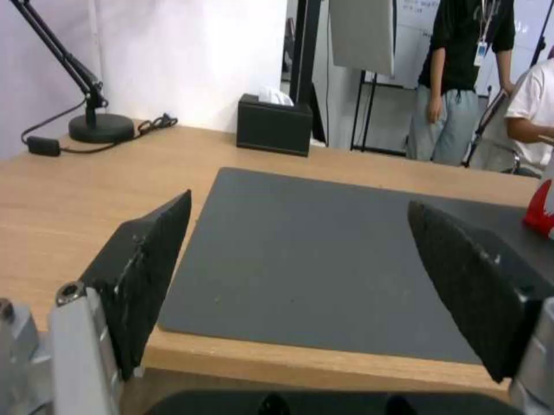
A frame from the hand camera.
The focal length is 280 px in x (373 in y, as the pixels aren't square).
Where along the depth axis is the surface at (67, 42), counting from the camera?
0.77 meters
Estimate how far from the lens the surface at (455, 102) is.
2.04 meters
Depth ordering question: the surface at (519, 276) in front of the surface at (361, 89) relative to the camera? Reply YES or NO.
YES
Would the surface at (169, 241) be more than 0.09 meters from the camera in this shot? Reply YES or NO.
YES
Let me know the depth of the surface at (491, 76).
2.58 meters
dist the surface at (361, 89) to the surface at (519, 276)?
2.81 meters
